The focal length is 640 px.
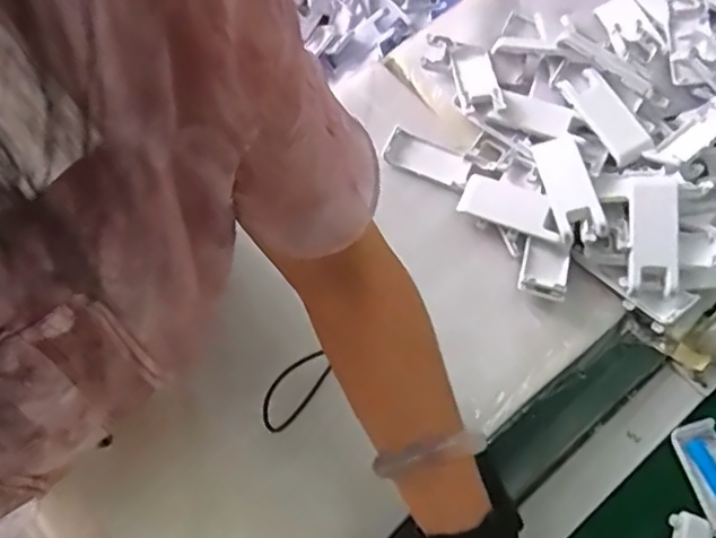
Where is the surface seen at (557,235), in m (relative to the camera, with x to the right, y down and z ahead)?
(0.172, -0.029, 0.554)

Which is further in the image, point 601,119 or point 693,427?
point 601,119

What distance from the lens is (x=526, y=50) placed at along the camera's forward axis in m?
0.65

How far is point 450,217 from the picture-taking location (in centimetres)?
60.3

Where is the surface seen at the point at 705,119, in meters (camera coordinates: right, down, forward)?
(0.319, -0.138, 0.590)

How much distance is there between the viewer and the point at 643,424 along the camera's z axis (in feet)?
1.74

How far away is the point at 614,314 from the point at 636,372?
0.05 metres

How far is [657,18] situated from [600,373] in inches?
14.10

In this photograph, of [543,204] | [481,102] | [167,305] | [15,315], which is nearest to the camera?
[15,315]

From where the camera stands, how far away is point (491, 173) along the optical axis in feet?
1.97

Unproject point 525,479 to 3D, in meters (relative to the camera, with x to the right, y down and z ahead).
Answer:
(0.131, 0.165, 0.502)

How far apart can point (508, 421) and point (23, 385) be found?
1.202 feet

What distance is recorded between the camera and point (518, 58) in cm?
65.4

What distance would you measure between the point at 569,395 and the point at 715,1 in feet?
1.37

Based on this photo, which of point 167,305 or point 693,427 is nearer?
point 167,305

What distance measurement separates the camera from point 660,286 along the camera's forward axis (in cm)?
53.7

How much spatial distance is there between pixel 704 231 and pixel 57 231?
510 millimetres

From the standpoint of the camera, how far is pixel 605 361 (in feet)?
1.83

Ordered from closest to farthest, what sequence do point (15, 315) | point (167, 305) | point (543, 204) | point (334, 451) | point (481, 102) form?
point (15, 315) → point (167, 305) → point (334, 451) → point (543, 204) → point (481, 102)

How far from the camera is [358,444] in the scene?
48.4 cm

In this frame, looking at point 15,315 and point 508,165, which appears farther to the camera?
point 508,165

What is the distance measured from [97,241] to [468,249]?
38.1 cm

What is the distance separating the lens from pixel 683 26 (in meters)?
0.61
